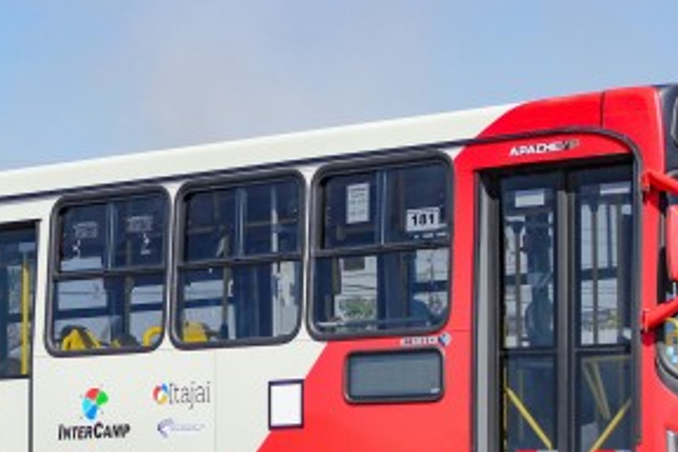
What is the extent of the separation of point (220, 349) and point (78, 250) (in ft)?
5.38

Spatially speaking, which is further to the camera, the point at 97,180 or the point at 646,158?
the point at 97,180

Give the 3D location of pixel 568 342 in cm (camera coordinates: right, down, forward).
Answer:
(138, 70, 1435)

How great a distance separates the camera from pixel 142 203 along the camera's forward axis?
1671 cm

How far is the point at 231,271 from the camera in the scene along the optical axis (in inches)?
632

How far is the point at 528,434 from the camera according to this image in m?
14.5

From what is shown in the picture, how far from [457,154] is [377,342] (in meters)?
1.32

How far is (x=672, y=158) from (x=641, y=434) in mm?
1631

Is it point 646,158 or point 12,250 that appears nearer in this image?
point 646,158

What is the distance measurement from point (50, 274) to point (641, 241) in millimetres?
5038

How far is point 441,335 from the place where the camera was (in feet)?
48.5

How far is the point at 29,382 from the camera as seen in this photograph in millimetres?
17302

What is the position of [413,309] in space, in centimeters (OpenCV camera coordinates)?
(47, 53, 1503)

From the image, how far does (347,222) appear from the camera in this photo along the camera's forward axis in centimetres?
1546

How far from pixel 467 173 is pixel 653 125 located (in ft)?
4.39

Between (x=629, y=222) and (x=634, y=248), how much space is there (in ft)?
0.58

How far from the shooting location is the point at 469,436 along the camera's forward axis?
14583 mm

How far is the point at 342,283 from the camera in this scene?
15.4m

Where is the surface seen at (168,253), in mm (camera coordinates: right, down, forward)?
(-1186, 188, 16425)

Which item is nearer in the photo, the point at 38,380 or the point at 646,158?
the point at 646,158

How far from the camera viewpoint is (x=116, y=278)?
1677 cm
